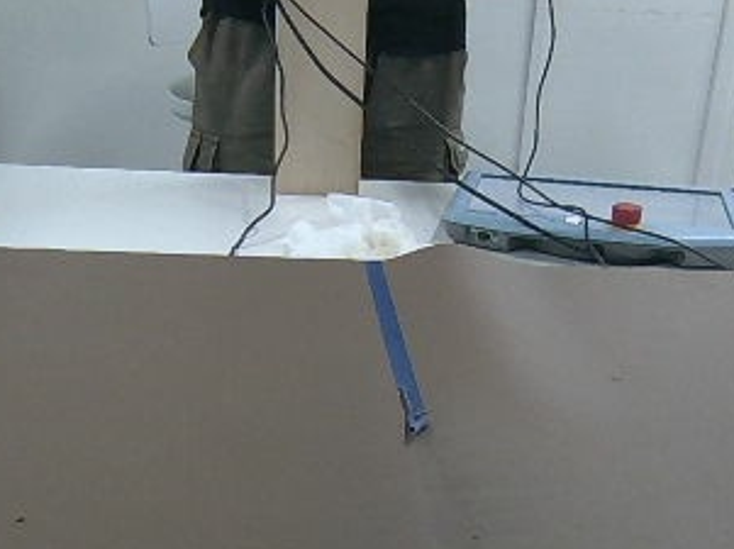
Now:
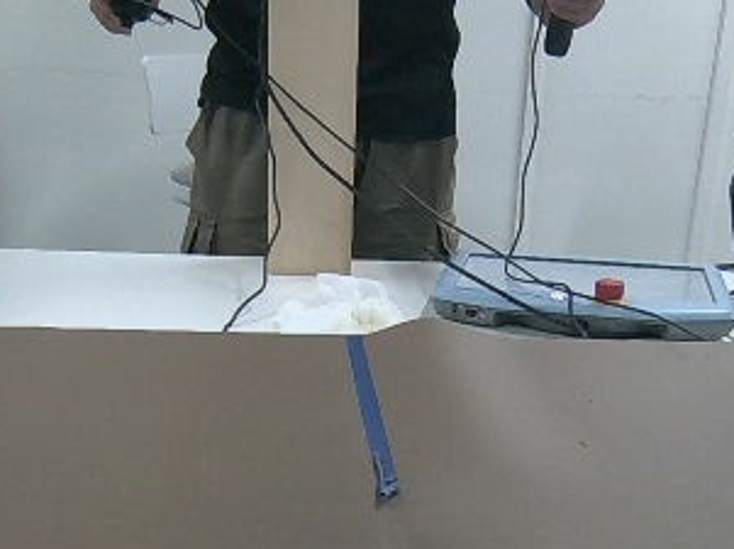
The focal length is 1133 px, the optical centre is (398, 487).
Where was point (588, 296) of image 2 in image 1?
[605, 220]
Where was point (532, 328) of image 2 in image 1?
[548, 253]
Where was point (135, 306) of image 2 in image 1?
[139, 226]
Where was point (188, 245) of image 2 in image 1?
[190, 162]
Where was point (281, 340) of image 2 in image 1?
[296, 265]
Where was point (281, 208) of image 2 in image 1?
[289, 125]
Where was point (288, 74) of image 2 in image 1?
out of view
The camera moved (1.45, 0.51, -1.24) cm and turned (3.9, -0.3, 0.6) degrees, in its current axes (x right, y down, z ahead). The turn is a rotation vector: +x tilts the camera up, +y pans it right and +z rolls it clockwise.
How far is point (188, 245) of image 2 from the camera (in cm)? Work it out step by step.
Same point in image 1: (190, 162)
Lens distortion: small
Corrected for the turn = (190, 162) rotated by (-3.9, 0.3, -0.6) degrees = (197, 246)
Parallax in x = 197 - 188 = 9 px, too small to triangulate
Depth by eye ~ 163.6 cm
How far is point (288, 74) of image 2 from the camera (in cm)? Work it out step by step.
Same point in image 1: out of view, so can't triangulate
Depth by eye ~ 119.4 cm
